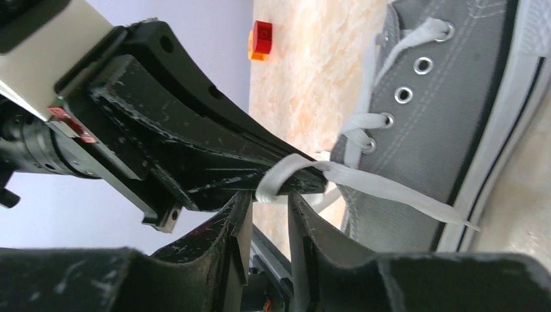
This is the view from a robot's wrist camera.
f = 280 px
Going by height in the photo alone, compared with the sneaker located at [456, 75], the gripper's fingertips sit lower.
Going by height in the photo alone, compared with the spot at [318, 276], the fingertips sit higher.
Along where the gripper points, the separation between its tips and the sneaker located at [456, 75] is 3.5 cm.
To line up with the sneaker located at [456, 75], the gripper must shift right.
